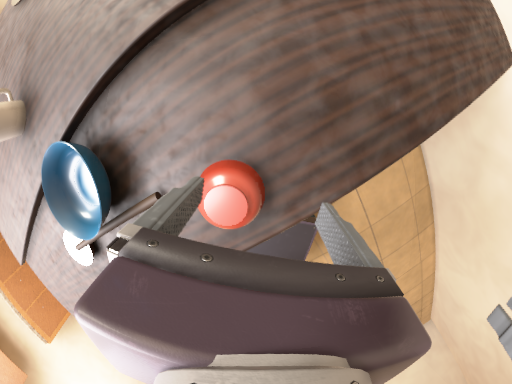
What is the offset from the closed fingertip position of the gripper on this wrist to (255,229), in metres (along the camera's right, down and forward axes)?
(-0.006, 0.045, 0.104)

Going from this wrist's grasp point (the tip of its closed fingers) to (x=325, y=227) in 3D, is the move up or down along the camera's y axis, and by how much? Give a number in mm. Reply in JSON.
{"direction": "down", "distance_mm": 21}

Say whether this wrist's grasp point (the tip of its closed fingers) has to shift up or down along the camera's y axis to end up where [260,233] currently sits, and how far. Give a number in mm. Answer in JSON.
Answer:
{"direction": "down", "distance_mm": 52}

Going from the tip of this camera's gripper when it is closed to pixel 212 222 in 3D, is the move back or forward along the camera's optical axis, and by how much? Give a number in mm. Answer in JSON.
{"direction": "forward", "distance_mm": 65}

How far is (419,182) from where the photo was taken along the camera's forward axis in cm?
114.0

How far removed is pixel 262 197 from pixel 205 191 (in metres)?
0.072

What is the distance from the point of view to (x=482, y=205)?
613mm

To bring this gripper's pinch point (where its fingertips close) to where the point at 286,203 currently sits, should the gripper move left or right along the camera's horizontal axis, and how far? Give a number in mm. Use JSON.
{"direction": "right", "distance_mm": 36}

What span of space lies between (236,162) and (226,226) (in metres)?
0.081

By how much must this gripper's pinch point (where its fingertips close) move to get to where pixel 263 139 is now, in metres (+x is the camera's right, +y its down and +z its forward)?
(0.004, -0.074, 0.059)

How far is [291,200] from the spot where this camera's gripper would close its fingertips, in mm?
97

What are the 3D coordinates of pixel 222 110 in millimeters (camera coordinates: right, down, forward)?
(-41, -100, 232)

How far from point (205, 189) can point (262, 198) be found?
2.84 inches

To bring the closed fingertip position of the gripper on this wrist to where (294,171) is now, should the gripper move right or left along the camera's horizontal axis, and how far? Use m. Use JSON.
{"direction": "right", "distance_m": 0.044}

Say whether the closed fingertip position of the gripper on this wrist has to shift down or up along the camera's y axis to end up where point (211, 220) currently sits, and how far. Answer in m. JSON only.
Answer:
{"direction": "down", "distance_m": 0.026}

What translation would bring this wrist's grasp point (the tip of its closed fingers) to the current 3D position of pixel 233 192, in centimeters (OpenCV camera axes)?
(-3.1, -0.9, 4.1)

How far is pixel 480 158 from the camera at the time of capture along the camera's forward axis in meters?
0.537

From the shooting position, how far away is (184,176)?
26.3 cm

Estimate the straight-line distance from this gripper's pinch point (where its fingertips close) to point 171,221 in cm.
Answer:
9.4

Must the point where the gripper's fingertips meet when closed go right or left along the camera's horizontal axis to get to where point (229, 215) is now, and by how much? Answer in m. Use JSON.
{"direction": "left", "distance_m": 0.037}
